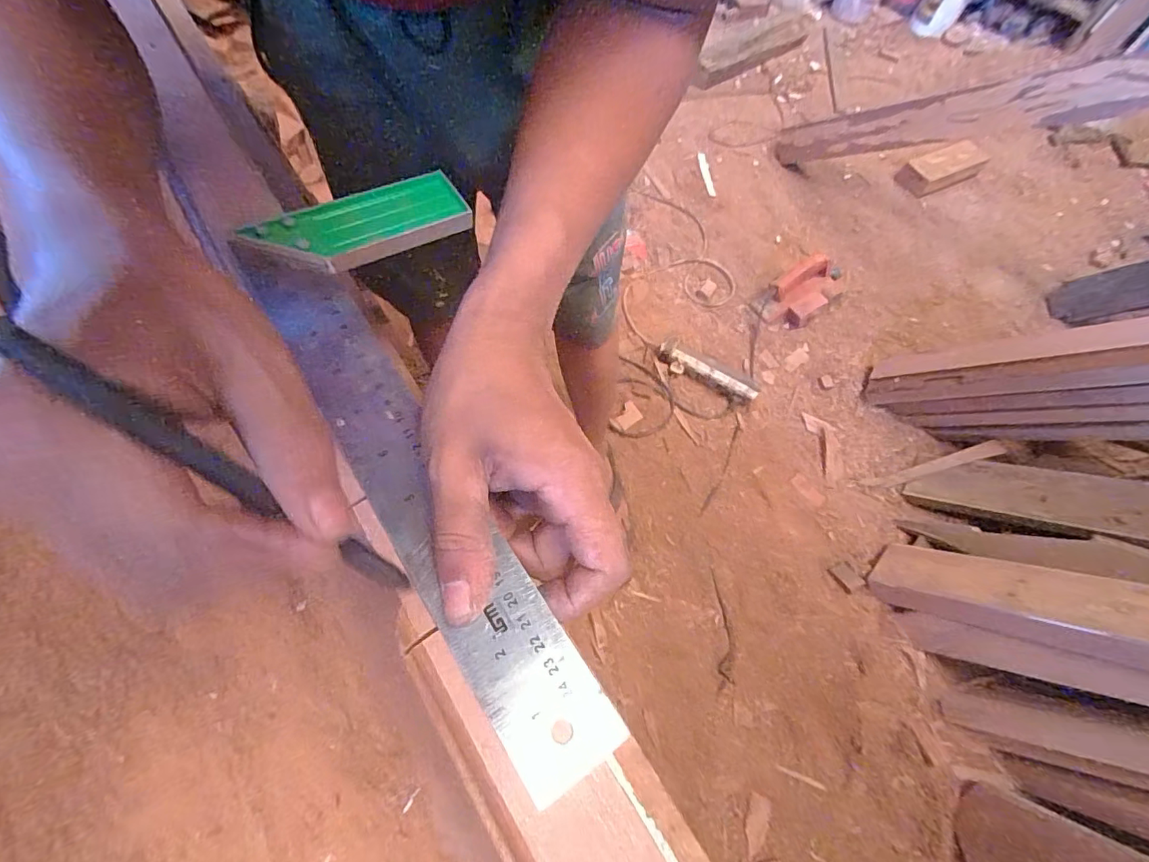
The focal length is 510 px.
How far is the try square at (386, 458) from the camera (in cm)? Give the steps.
Edges: (329, 200), (627, 739)
Physical size ≈ 28.5 cm
Size in pixels = sqrt((627 - 329)^2 + (739 - 200)^2) = 616 px
Distance = focal length * physical size / size in pixels = 510 * 28.5 / 616 = 23.6 cm
